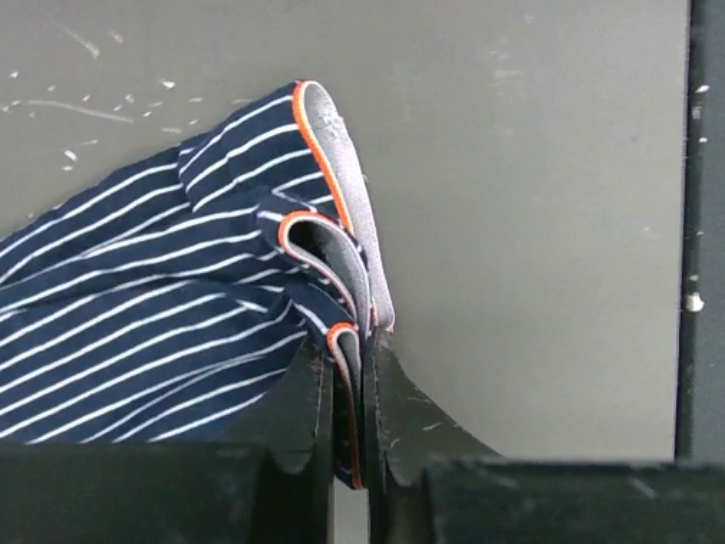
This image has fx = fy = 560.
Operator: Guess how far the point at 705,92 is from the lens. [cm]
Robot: roughly 13 cm
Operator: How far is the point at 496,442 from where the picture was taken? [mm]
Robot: roughly 155 mm
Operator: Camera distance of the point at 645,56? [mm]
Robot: roughly 138 mm
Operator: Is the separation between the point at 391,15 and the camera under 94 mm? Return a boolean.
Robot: false
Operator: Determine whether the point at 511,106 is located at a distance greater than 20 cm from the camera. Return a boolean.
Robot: false
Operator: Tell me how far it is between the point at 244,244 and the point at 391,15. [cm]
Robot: roughly 7 cm
